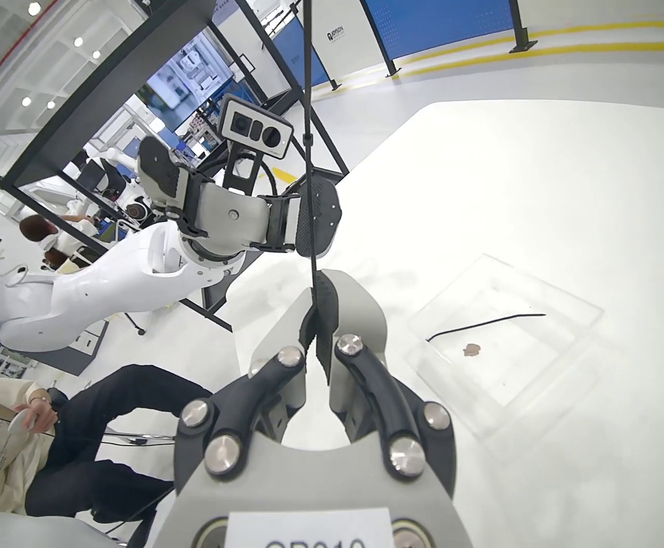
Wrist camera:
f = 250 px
Ranking the spot at (116, 279) and the spot at (549, 51) by distance from the camera, which comes out farther? Answer: the spot at (549, 51)
Estimate how far from the lens the spot at (507, 218) is. Answer: 0.27 m
need distance the spot at (116, 279) to the spot at (549, 81) Answer: 2.16 m
The spot at (158, 79) vs the spot at (549, 81): is the first one nearer the camera? Return a boolean. Answer: false
Tell me the distance between the camera and the spot at (548, 444). Answer: 0.16 m
